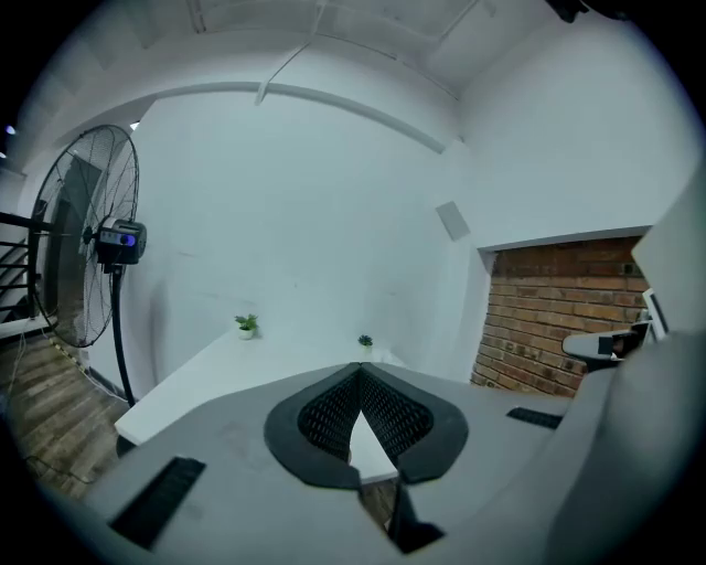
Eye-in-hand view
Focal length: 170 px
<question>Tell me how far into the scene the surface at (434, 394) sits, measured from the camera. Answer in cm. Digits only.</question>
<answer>6.8</answer>
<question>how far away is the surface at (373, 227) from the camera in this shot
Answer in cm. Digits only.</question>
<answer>78.6</answer>
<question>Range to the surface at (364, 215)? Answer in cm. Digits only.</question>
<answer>77.2</answer>
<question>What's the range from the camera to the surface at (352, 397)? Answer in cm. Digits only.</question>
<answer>9.4</answer>
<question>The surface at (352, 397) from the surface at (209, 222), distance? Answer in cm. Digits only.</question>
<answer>86.2</answer>
